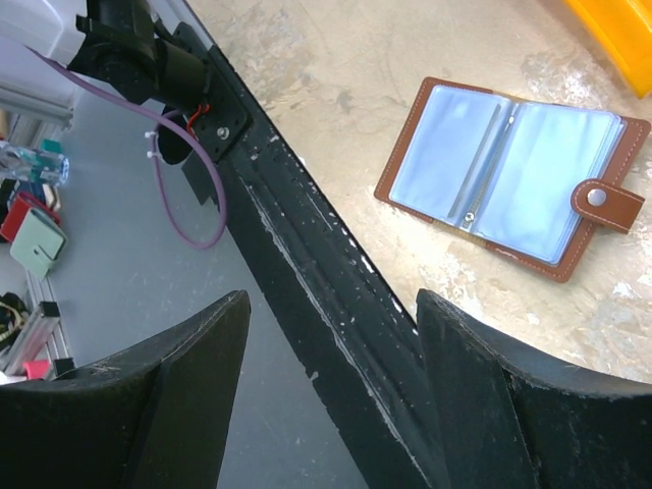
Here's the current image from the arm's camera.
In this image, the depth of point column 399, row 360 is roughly 31 cm.
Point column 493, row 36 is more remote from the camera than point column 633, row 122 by 6 cm.
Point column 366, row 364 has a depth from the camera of 33 cm.
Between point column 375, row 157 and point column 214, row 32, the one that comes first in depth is point column 375, row 157.
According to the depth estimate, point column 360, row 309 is 34 cm from the camera.
